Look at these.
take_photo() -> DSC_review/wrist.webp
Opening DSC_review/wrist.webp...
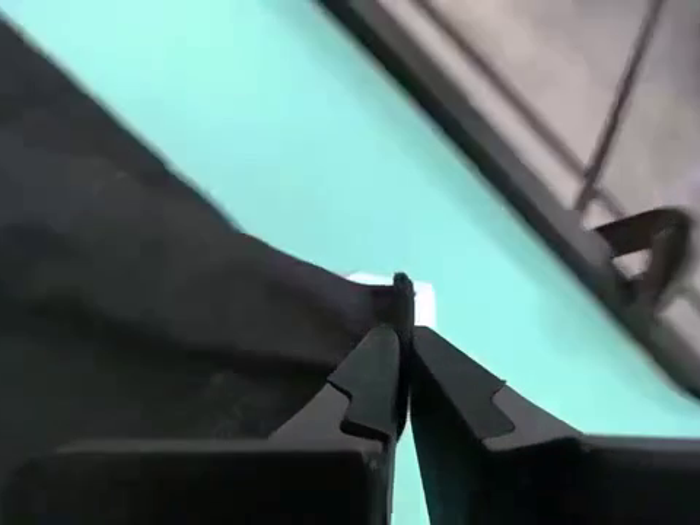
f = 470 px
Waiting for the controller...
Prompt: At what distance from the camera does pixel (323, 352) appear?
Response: approx. 18.5 cm

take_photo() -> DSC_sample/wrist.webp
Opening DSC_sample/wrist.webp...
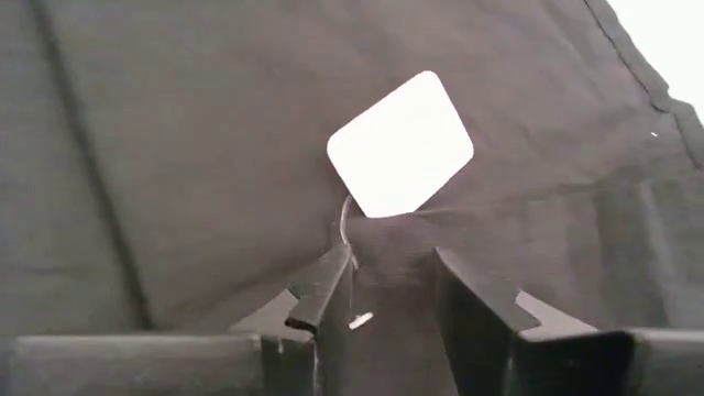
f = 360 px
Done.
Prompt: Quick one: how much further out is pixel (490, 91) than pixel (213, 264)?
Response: approx. 5.1 cm

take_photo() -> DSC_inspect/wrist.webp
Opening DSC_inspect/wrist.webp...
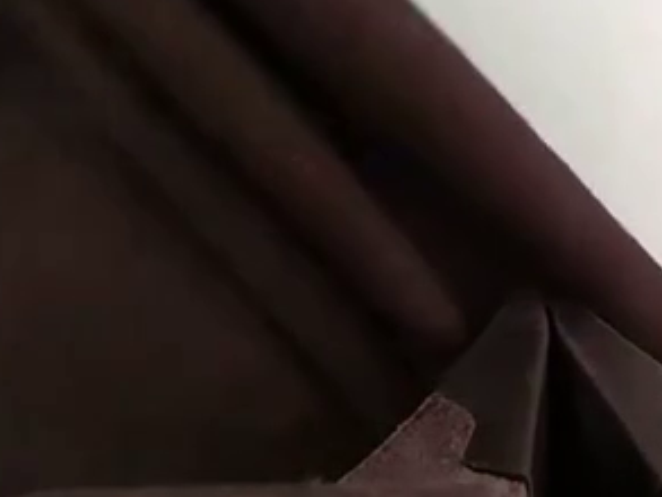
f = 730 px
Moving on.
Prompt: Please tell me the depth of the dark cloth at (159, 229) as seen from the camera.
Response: approx. 10.3 cm

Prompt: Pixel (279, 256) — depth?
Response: approx. 10.6 cm

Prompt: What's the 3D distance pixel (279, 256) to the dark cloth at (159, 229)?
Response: approx. 1.6 cm

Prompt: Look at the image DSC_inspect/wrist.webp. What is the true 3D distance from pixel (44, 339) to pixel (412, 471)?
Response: approx. 5.6 cm

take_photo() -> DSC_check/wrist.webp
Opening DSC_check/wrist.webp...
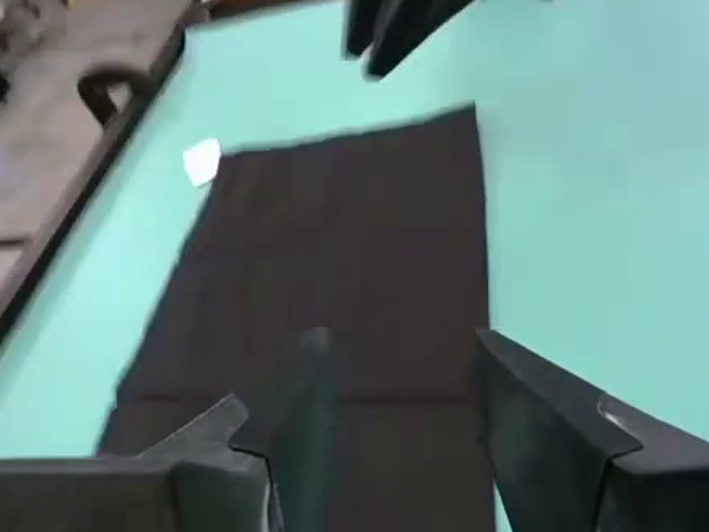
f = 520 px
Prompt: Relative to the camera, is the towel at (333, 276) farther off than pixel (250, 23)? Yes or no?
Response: no

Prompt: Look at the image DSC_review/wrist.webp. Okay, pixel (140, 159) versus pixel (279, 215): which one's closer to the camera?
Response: pixel (140, 159)

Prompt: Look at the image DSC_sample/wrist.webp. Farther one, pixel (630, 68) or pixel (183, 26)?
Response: pixel (630, 68)

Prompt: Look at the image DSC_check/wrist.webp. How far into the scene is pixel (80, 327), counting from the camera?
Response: approx. 38.7 cm

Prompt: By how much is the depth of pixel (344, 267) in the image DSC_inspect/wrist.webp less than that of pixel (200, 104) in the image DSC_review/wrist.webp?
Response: 10.8 cm

